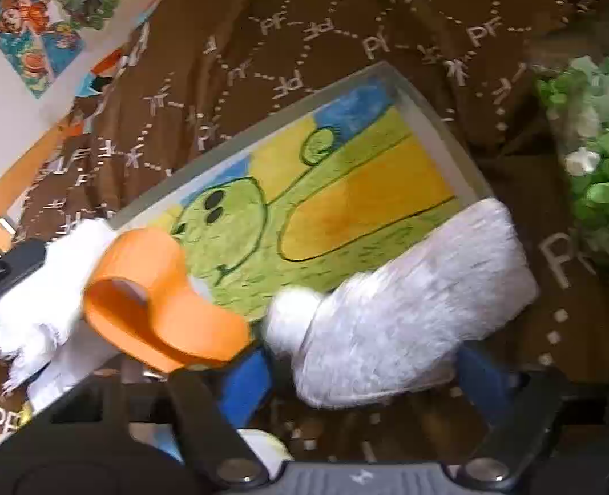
Operator: Give a pixel on a shallow box, and its distance along the optical axis in millimetres. Answer in JSON.
Robot: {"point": [432, 128], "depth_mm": 245}
